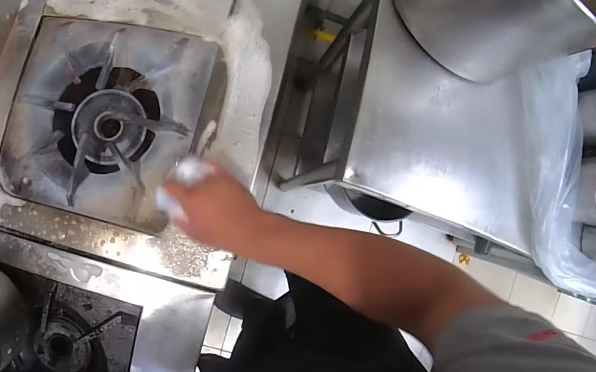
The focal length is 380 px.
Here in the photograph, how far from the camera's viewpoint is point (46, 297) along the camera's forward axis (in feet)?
1.51

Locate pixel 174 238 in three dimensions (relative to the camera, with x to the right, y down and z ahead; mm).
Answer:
(-175, 73, 513)

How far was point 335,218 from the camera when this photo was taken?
1.25m

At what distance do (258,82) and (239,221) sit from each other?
0.714 feet

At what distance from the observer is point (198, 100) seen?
52.6 centimetres

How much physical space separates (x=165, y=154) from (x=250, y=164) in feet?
0.41

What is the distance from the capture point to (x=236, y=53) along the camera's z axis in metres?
0.53

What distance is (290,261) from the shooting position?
407mm

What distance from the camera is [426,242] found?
1.35m

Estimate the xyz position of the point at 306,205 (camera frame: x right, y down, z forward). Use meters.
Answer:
(0.027, 0.065, 1.247)

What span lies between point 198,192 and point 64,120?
0.29m

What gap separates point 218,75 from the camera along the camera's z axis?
0.53 m

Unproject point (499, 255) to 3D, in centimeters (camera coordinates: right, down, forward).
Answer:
(62.0, 17.9, 101.2)

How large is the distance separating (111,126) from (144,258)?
24.3 centimetres

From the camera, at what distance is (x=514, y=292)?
4.232 ft

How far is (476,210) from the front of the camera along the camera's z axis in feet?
1.60
